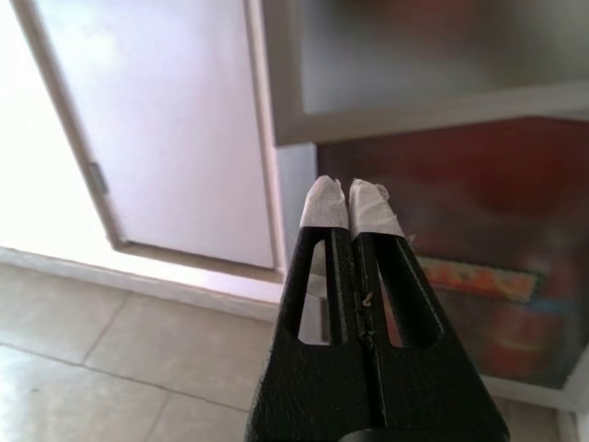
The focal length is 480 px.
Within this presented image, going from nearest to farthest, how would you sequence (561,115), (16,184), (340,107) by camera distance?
(340,107), (561,115), (16,184)

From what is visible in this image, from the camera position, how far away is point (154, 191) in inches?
53.50

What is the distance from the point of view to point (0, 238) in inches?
67.10

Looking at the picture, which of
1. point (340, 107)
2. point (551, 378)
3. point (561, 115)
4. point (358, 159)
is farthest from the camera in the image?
point (551, 378)

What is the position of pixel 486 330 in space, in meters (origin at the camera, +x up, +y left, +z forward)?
(-0.230, -0.405, 1.012)

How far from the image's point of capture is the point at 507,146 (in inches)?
28.62

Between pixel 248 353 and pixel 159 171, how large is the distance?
1.936ft

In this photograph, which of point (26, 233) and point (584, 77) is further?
point (26, 233)

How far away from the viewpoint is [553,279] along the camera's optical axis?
86.8 cm

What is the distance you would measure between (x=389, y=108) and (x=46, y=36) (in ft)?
3.12

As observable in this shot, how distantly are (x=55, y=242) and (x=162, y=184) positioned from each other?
0.55m

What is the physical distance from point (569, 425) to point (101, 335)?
1.33 metres

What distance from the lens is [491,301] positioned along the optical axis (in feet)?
3.12

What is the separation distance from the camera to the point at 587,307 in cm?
88.5

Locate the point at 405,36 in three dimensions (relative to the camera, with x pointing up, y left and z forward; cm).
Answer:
(18.0, -10.8, 46.7)

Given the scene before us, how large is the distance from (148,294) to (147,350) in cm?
22.0

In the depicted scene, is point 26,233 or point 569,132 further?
point 26,233

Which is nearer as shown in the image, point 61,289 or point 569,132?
point 569,132

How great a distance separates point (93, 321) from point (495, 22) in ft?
4.83

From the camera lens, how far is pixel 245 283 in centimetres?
145.9

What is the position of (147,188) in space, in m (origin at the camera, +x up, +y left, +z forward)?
(0.091, 0.413, 1.363)

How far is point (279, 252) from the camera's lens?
4.483ft

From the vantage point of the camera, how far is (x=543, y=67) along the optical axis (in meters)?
0.51
